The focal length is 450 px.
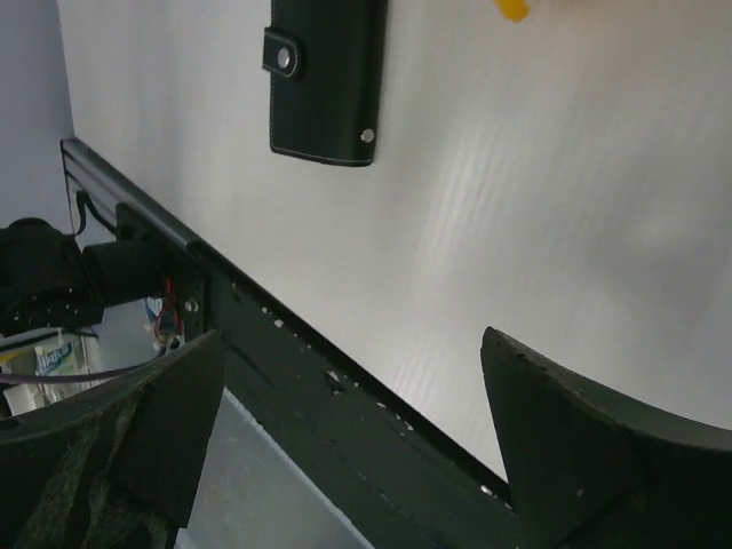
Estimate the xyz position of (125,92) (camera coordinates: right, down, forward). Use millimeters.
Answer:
(-240, -186, 442)

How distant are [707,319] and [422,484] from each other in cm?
18.2

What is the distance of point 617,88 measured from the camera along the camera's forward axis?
0.507ft

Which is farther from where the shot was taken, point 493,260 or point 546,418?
point 493,260

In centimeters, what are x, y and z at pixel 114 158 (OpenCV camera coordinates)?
(-28.4, -13.6, 50.3)

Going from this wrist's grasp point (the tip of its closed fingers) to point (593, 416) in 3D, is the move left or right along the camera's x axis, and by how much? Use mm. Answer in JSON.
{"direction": "right", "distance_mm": 45}

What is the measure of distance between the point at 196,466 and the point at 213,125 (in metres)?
0.289

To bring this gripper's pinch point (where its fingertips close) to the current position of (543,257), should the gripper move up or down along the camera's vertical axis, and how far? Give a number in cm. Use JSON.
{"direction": "up", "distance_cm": 2.9}

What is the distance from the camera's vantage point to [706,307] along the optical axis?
5.99 inches

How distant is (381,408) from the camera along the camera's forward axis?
28.2 cm

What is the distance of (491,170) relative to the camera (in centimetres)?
19.5

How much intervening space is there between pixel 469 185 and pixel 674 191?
0.261 feet

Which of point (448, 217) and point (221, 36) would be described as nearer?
point (448, 217)

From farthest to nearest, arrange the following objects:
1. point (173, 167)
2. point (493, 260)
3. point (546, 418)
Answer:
point (173, 167), point (493, 260), point (546, 418)

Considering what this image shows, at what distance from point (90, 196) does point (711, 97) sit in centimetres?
65.7

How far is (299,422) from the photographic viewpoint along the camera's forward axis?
352 mm

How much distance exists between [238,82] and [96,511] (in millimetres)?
294

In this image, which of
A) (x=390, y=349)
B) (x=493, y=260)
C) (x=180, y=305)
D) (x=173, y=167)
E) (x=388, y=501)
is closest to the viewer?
(x=493, y=260)

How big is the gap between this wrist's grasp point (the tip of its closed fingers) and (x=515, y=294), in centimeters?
8.9

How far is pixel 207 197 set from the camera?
0.376m

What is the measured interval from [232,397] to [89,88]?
39.0cm

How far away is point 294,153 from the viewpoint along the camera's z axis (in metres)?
0.258

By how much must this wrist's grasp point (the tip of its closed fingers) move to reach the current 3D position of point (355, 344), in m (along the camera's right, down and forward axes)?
(-0.003, 0.023, 0.139)

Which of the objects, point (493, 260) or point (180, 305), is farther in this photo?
point (180, 305)

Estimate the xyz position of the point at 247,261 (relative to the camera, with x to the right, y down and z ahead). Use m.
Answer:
(-0.094, -0.013, 0.356)

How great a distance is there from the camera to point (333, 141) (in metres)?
0.232

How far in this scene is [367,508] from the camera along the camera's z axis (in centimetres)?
31.6
